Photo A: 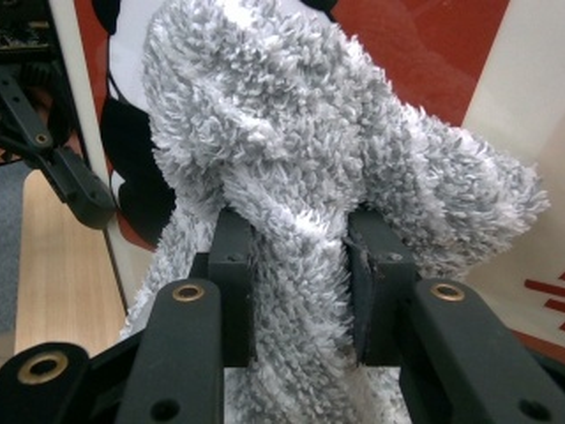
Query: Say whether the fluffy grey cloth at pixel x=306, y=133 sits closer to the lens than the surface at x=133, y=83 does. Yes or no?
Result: yes
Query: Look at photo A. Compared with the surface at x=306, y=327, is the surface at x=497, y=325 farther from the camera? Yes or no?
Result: no
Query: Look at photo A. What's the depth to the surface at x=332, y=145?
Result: roughly 86 mm
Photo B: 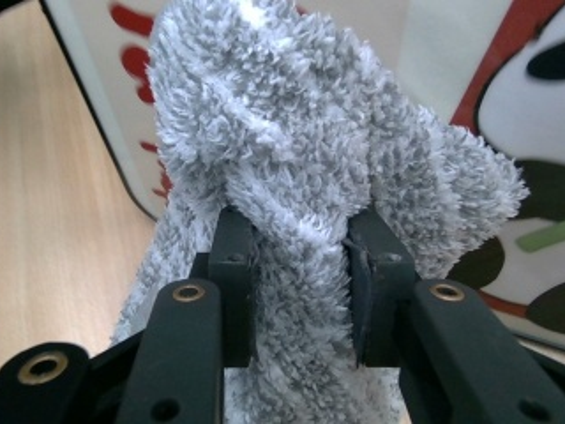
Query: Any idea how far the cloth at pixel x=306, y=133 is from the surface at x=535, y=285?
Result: roughly 117 mm
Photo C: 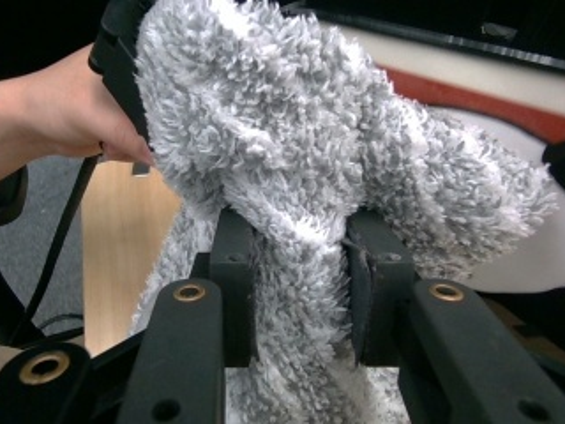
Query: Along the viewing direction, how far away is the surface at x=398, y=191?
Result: roughly 91 mm
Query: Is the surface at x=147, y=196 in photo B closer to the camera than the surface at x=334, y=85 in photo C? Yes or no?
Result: no
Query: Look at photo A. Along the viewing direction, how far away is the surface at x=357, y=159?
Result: roughly 90 mm
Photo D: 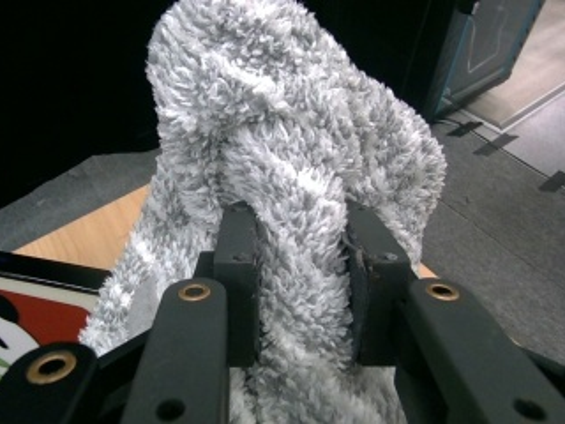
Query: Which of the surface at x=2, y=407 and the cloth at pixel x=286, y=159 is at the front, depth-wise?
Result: the surface at x=2, y=407
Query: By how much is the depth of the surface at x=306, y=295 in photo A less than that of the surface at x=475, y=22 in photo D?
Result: 1263 mm
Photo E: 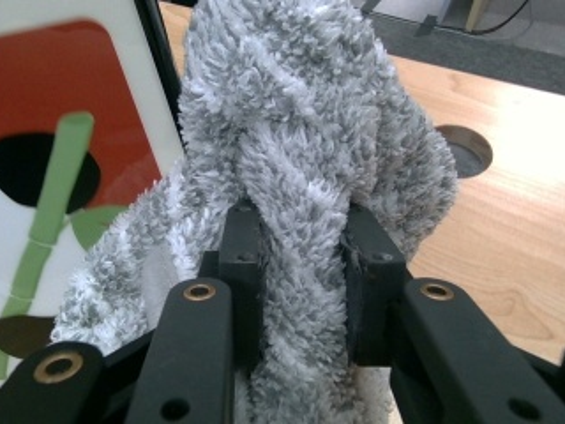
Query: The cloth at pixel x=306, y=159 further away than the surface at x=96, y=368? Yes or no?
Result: yes
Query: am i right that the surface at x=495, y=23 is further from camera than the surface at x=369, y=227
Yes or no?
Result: yes
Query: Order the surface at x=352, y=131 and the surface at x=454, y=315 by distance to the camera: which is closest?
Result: the surface at x=454, y=315
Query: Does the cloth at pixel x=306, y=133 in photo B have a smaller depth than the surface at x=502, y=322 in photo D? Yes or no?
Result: yes
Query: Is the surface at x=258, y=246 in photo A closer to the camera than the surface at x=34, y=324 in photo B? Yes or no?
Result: yes
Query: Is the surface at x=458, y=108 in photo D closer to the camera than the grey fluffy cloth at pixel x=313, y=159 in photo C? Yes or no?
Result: no
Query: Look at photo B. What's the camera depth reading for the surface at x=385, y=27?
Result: roughly 100 mm
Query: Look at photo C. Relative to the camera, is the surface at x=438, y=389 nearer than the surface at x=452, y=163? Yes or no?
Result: yes
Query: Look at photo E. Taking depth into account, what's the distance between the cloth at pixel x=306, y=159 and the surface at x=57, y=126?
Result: roughly 69 mm
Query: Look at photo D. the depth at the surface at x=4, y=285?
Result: roughly 155 mm
